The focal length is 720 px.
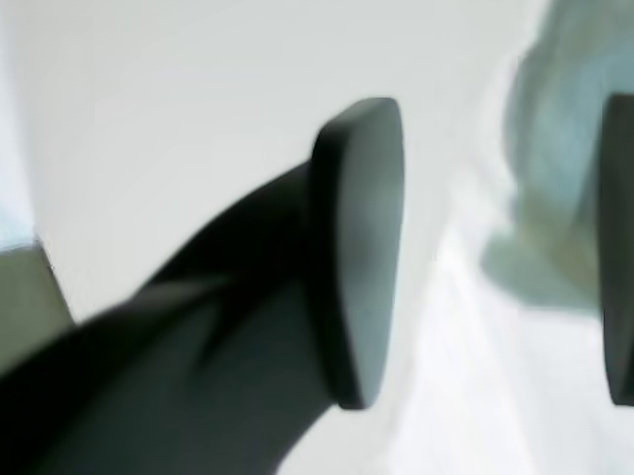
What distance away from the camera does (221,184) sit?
0.337 m

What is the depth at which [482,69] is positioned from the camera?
0.589 feet

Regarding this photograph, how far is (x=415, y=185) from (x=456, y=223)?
0.019 meters

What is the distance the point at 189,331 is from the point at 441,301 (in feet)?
0.521

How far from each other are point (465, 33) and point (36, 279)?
1.798 feet

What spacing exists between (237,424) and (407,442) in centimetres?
20.0

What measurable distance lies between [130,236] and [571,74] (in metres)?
0.352

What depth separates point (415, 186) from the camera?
21.9 centimetres

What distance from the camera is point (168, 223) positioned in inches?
16.09

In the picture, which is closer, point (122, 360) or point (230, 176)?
point (122, 360)

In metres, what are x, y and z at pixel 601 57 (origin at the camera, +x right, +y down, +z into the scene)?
(0.061, -0.040, 0.147)

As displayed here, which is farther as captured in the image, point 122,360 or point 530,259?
point 530,259

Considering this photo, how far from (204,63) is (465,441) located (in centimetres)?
18.4

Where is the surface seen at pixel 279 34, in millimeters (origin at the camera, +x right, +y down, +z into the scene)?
(-12, -70, 258)

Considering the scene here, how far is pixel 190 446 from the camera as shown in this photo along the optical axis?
77mm

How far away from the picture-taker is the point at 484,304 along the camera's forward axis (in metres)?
0.208

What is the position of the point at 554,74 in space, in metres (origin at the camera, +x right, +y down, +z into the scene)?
(0.054, -0.038, 0.159)

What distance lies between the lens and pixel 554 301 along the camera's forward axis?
0.183 m

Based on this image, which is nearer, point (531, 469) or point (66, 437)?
point (66, 437)

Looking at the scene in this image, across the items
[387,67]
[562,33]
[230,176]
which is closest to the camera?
[562,33]

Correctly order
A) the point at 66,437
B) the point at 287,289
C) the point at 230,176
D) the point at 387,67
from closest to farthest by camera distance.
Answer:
the point at 66,437
the point at 287,289
the point at 387,67
the point at 230,176

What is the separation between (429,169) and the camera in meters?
0.210

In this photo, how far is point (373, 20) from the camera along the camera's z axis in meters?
0.211
